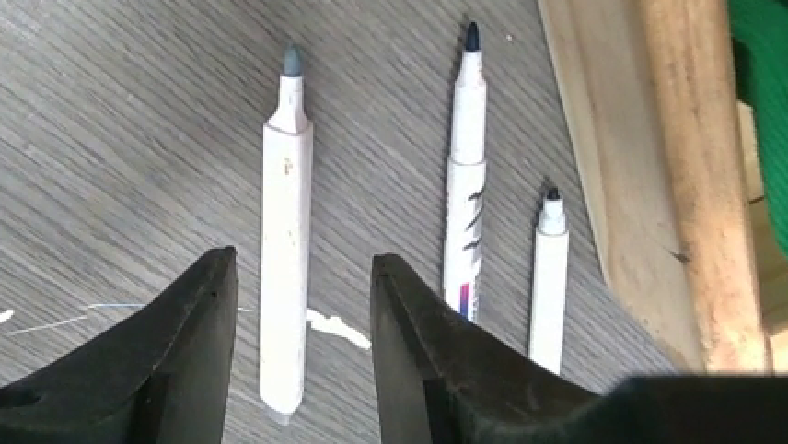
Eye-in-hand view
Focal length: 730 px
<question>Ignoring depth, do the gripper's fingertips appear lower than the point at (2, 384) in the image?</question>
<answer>no</answer>
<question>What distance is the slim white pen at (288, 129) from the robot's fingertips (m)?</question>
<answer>0.043</answer>
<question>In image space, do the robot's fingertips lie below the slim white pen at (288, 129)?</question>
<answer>yes</answer>
